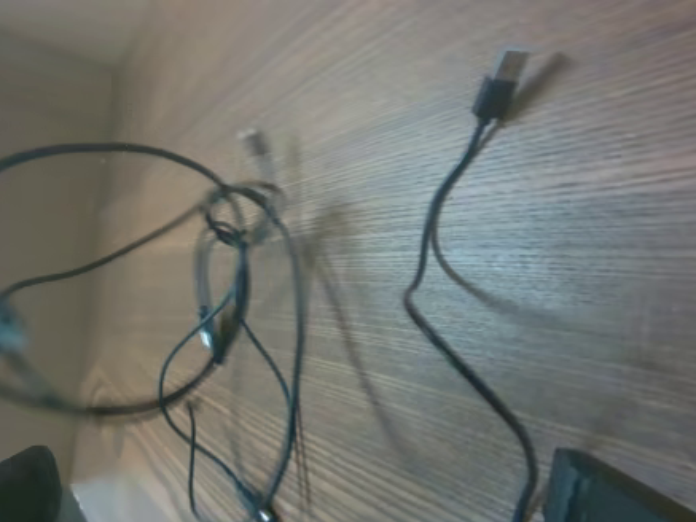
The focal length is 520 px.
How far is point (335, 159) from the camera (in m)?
0.325
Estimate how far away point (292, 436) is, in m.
0.335
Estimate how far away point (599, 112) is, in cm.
18.6
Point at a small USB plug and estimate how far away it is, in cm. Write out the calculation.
Location: (497, 88)
Edges: (486, 121), (513, 49)
Size in the image = √((513 - 486)² + (121 - 49)²) = 77 px
Actual size ≈ 3.2 cm
Distance = focal length × actual size / size in the image = 520 × 3.2 / 77 = 21.6 cm
